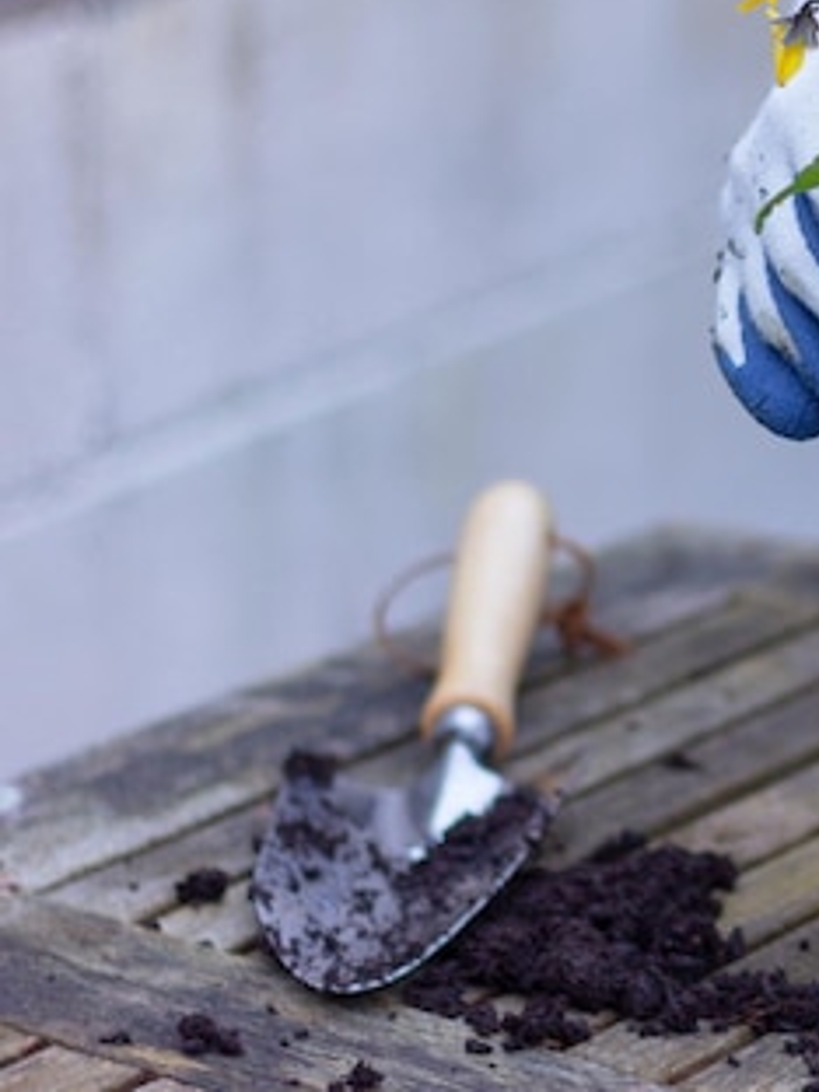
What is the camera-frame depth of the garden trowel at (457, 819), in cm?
196.6
